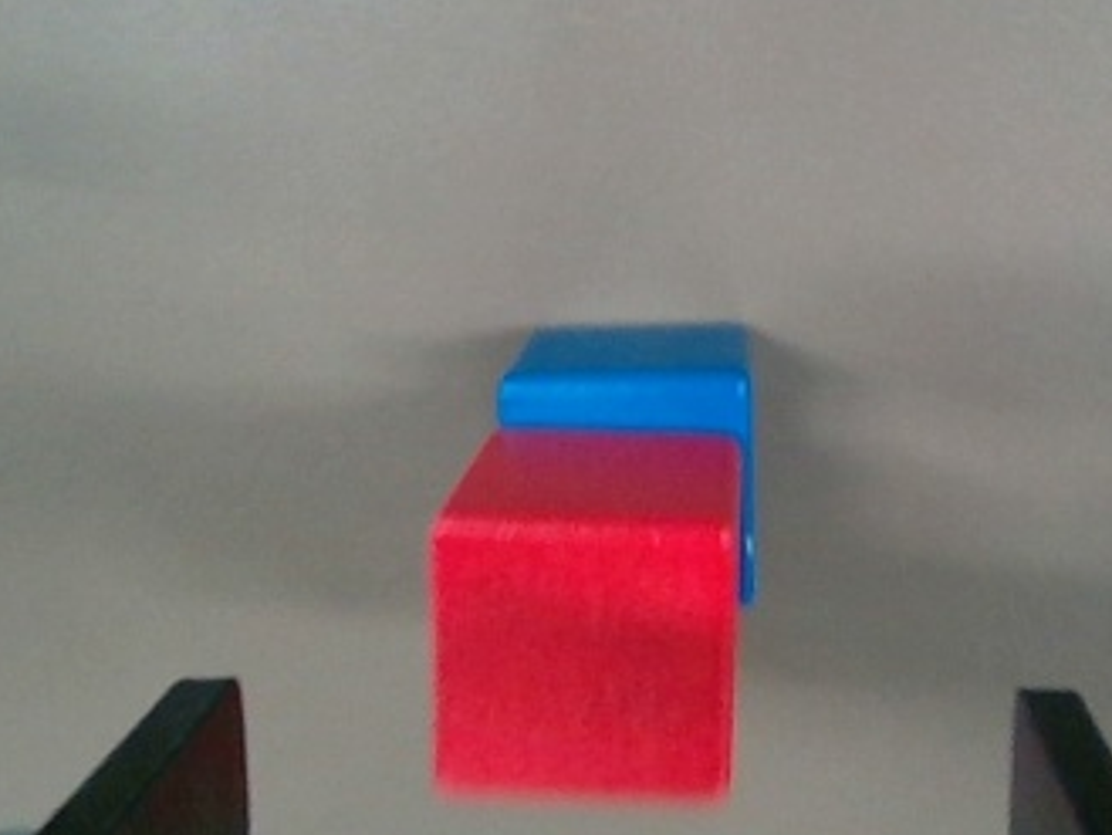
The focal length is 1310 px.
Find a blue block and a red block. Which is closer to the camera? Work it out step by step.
Blue block: pixel (579, 376), depth: about 25.9 cm
Red block: pixel (589, 552), depth: about 20.5 cm
Compare the depths: 20.5 < 25.9
Answer: red block
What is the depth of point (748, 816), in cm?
31.8
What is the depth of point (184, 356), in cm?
30.2
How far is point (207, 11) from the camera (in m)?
0.290
